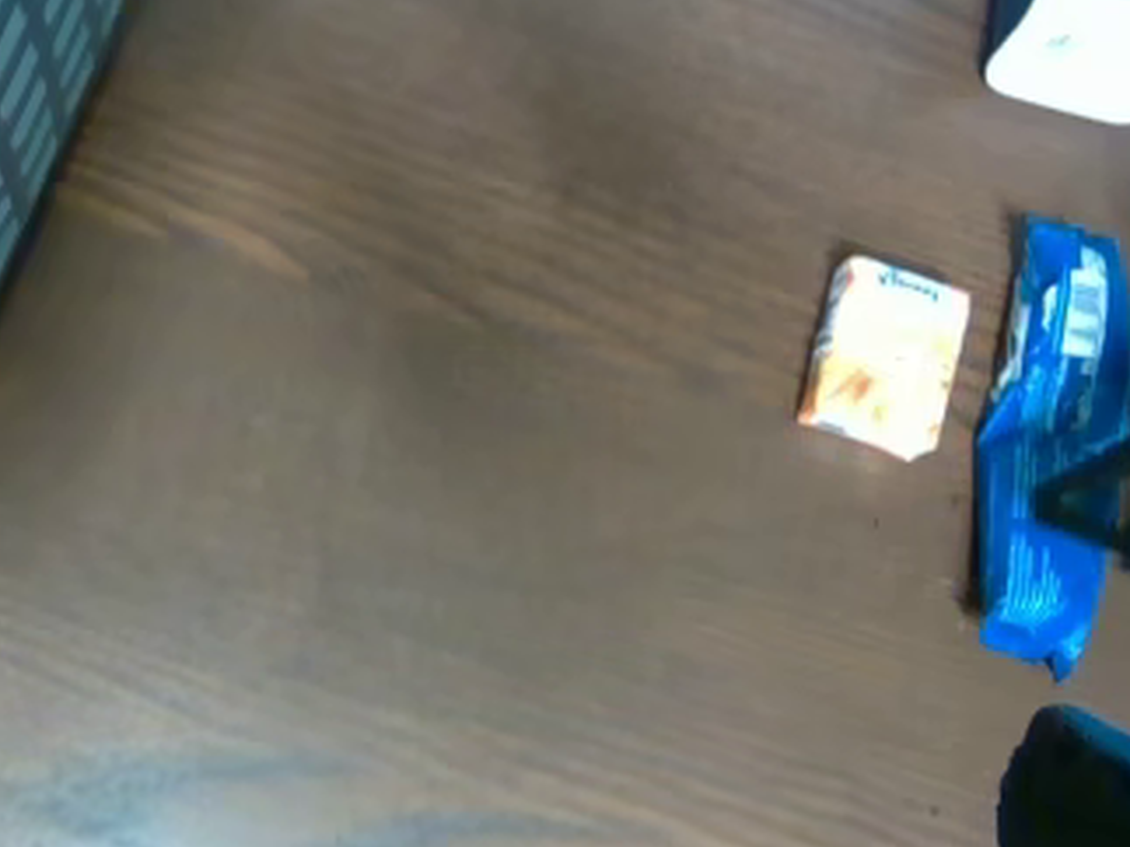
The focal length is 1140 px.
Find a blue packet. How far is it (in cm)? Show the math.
Pixel: (1058, 418)
Edge pixels: (1013, 654), (1090, 234)
Span in pixels = sqrt((1090 - 1013)**2 + (654 - 234)**2) = 427 px
Actual span ~ 18.3 cm
Depth = focal length * actual span / span in pixels = 1140 * 18.3 / 427 = 48.9 cm
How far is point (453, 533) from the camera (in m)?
0.459
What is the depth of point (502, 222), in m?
0.496
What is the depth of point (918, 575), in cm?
47.4
